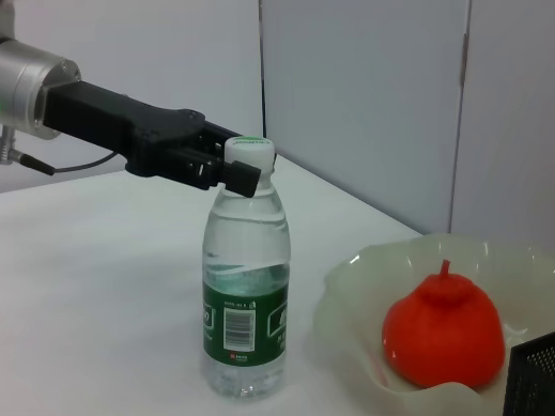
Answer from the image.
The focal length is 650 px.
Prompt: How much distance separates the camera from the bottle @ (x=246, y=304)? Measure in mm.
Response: about 434 millimeters

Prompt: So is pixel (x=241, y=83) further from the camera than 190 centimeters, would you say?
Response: no

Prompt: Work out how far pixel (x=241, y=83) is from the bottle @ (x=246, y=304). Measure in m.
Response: about 0.564 meters

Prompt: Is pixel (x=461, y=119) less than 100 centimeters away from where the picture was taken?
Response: yes

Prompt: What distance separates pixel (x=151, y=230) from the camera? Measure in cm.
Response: about 71.8 centimeters

